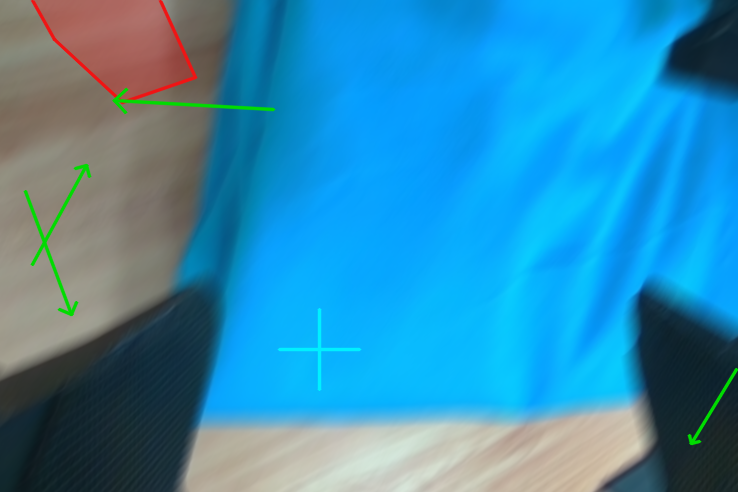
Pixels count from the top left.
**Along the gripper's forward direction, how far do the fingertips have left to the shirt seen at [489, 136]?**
0.095m

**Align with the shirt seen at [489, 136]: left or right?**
Right

